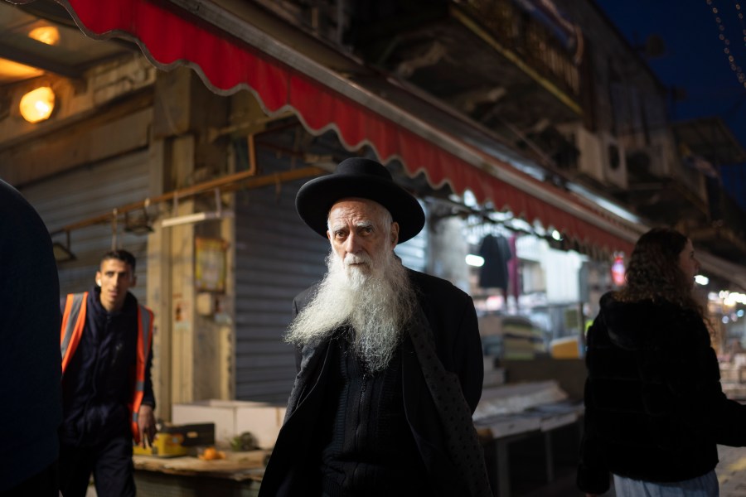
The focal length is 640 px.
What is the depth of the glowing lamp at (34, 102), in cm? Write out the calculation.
Opposite edges: (37, 87), (37, 123)
Actual span ≈ 21.6 cm
Span in the image = 123 - 87 = 36 px
Distance from the camera = focal length × actual span / span in the image = 640 × 21.6 / 36 = 384.0 cm
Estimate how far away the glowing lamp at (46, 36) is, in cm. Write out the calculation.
Opposite edges: (29, 31), (59, 39)
Actual span ≈ 21.0 cm
Span in the image = √((59 - 29)² + (39 - 31)²) = 31 px
Distance from the camera = focal length × actual span / span in the image = 640 × 21.0 / 31 = 433.5 cm
